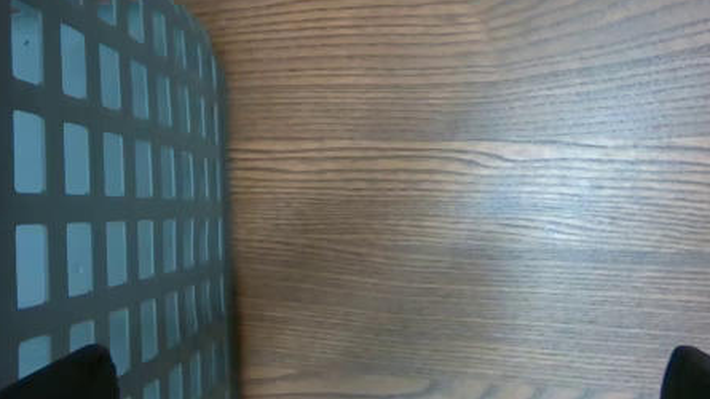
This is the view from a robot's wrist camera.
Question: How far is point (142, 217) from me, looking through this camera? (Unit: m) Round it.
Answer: Somewhere near 0.24 m.

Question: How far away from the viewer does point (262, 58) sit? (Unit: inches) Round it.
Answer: The camera is 15 in from point (262, 58).

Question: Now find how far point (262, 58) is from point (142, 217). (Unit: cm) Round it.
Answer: 18 cm or so.

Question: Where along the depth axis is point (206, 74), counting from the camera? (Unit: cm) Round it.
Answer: Estimated at 34 cm.

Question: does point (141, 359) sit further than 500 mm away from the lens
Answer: no

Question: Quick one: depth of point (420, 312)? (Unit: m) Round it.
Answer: Roughly 0.35 m from the viewpoint.

